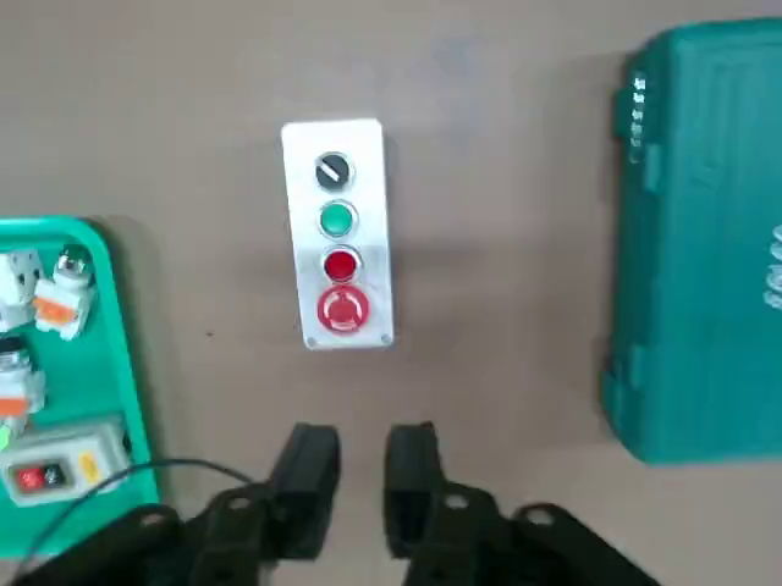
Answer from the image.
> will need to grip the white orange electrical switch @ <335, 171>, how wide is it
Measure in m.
Approximately 0.070 m.
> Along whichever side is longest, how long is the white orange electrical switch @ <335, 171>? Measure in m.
About 0.166 m, I think.
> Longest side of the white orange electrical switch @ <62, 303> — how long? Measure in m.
My estimate is 0.077 m.
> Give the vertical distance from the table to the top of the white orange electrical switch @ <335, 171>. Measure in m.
It reaches 0.090 m.
